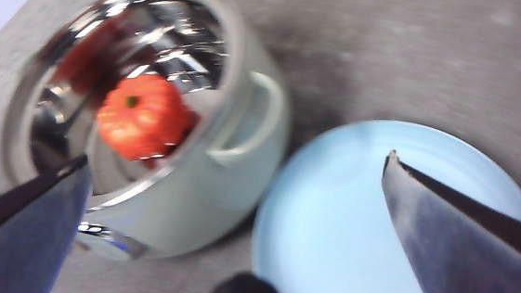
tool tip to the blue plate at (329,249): 240 mm
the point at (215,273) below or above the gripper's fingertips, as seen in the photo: below
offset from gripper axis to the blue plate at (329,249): 73 mm to the right / 172 mm down
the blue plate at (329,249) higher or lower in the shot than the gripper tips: lower
